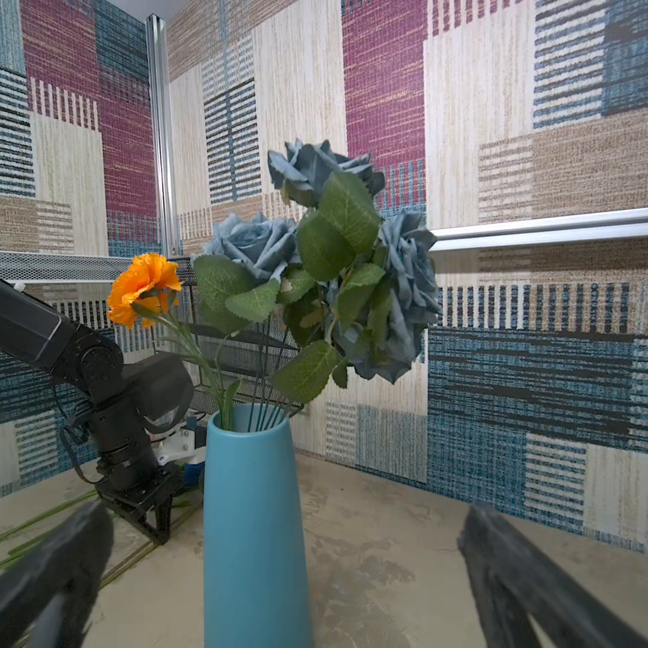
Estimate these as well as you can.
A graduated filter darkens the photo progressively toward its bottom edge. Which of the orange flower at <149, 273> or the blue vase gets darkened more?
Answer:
the blue vase
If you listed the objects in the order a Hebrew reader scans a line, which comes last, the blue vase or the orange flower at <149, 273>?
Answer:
the orange flower
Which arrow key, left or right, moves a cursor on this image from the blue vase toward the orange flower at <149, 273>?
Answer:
left
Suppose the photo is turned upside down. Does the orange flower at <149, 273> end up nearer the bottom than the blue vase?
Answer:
yes
